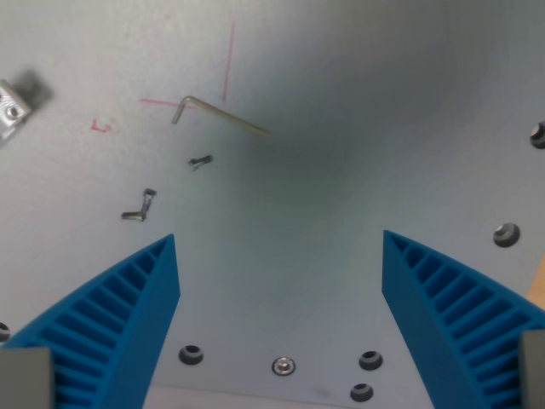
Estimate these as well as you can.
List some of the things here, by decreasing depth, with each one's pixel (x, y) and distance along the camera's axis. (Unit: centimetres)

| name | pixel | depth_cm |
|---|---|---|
| small metal screw | [282, 366] | 39.1 |
| small metal screw | [195, 163] | 33.1 |
| hex key | [200, 103] | 31.5 |
| silver metal bracket | [14, 110] | 29.2 |

